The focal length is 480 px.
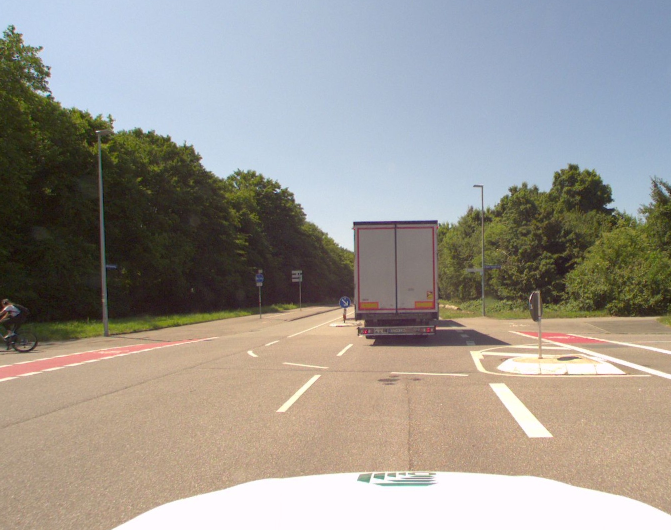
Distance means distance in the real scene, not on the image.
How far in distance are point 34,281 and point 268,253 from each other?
3389 cm

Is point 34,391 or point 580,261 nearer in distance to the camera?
point 34,391

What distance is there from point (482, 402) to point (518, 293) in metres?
27.8

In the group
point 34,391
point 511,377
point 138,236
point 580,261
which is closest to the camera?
point 511,377

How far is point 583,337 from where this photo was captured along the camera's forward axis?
15.1 metres

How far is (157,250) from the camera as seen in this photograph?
1483 inches

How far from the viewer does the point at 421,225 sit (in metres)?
14.2

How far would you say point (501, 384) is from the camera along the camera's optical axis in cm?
753

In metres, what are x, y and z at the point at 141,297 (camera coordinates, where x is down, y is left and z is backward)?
(3.12, 17.94, -48.23)

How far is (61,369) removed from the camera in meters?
11.7

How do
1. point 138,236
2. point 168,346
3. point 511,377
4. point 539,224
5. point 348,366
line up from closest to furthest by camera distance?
point 511,377
point 348,366
point 168,346
point 539,224
point 138,236

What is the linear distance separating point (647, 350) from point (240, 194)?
57630 millimetres

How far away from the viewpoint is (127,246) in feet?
131

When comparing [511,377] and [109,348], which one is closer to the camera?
[511,377]

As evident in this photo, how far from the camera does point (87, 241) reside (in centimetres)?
4012

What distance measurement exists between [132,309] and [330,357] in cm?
3648

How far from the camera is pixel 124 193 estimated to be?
139 feet

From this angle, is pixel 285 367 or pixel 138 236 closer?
pixel 285 367

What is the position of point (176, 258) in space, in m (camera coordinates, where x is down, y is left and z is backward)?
(-0.46, 12.16, -39.87)

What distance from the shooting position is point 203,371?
10.4m

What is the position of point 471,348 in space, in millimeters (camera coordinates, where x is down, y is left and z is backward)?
(2238, -3714, -12625)

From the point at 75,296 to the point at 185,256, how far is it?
9.46 meters

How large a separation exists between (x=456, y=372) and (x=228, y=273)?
41683 mm
